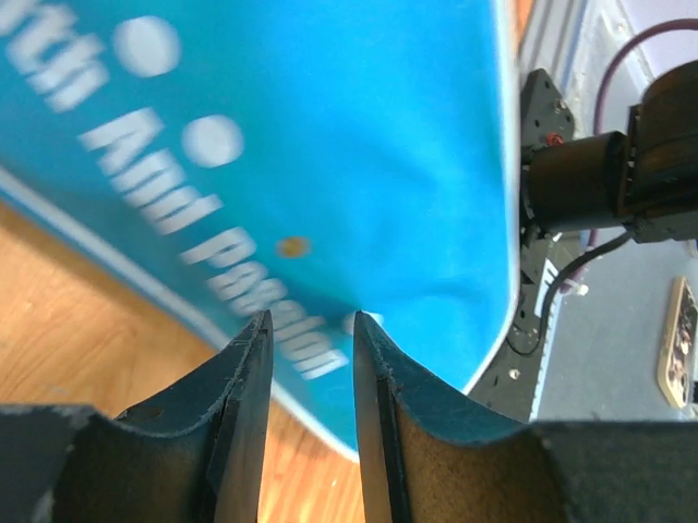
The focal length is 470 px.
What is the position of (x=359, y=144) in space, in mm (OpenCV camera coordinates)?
(3, -34, 136)

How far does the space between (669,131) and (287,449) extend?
25.2 centimetres

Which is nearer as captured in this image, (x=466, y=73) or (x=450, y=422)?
(x=450, y=422)

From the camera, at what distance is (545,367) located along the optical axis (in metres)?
0.373

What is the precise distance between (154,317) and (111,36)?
9.8 cm

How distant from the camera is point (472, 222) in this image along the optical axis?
6.00 inches

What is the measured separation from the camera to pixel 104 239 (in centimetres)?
14.5

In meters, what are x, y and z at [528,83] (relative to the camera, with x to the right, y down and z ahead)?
(0.138, -0.138, 0.373)

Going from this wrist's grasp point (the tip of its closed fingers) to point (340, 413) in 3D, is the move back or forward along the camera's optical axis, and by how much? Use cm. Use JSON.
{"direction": "forward", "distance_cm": 3.2}

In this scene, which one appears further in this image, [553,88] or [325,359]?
[553,88]

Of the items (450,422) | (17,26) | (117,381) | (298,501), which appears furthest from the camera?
(298,501)

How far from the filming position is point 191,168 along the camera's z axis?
5.35 inches

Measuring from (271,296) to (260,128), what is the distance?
0.058m

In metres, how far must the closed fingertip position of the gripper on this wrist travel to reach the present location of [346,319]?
0.019

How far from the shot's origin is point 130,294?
16.8 cm

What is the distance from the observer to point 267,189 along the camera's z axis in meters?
0.141

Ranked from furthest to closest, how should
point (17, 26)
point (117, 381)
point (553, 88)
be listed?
1. point (553, 88)
2. point (117, 381)
3. point (17, 26)

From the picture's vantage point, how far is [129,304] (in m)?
0.168

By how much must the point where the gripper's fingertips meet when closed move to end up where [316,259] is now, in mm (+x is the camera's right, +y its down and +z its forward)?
(1, -20, 4)

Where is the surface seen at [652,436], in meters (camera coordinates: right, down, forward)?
(0.021, 0.012, 0.034)

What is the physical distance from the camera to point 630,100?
535mm

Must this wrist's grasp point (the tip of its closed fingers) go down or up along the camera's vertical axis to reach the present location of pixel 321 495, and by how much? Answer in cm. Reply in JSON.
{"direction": "down", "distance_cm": 9.3}

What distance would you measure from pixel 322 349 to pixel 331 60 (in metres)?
0.096

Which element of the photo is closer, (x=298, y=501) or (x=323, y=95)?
(x=323, y=95)

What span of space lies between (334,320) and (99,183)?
8.7 cm

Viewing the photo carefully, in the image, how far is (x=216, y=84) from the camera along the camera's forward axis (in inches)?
4.91

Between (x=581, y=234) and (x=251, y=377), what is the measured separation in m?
0.401
